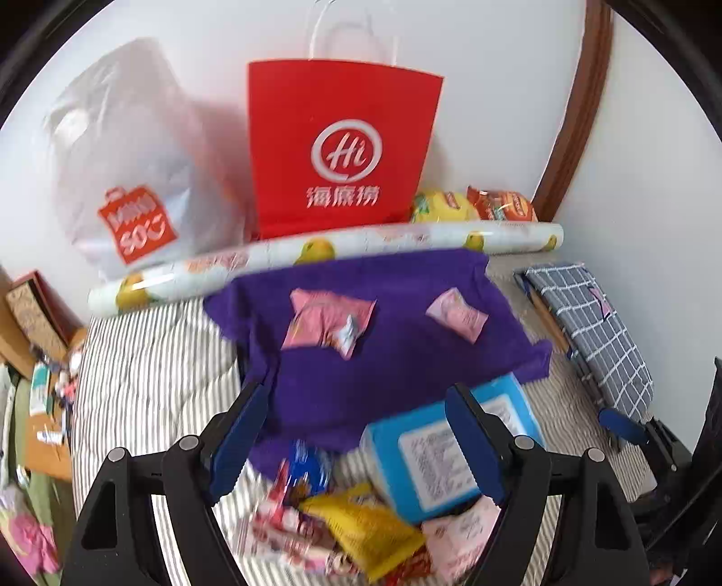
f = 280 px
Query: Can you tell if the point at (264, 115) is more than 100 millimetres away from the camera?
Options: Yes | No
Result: Yes
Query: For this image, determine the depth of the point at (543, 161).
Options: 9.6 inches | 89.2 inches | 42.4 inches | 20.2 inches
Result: 20.2 inches
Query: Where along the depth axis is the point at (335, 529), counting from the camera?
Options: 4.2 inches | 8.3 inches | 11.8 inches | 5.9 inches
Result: 5.9 inches
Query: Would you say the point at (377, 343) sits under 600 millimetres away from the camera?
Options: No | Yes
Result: Yes
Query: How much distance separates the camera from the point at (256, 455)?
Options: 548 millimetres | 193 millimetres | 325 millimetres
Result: 193 millimetres
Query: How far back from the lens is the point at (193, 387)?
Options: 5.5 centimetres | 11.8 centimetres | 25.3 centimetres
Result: 25.3 centimetres
